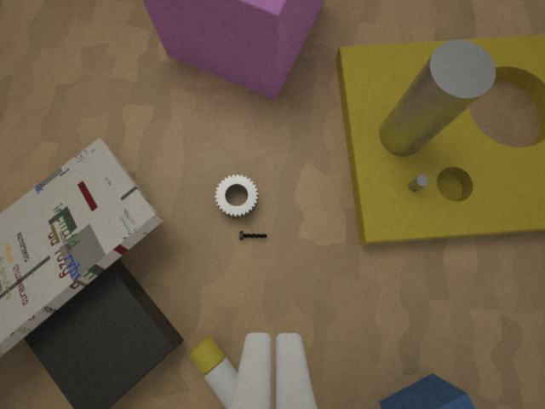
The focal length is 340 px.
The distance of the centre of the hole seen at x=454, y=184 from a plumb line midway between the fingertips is 5 inches.
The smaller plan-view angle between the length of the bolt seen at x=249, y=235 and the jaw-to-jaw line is 0°.
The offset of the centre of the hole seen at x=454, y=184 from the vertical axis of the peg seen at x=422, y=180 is 1 inch.
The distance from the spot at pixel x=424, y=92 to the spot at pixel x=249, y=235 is 5 inches.
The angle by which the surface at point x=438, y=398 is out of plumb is 0°.
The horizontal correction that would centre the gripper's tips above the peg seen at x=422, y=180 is 4 inches.
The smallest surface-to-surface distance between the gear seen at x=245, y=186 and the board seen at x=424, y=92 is 2 inches.
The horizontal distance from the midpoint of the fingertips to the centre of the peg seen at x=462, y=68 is 5 inches.
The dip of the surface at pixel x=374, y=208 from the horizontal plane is 0°.
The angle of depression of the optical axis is 77°.
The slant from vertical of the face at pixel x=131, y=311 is 90°.
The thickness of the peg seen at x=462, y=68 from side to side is 1 inch.
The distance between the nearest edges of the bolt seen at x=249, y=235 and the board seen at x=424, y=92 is 2 inches.
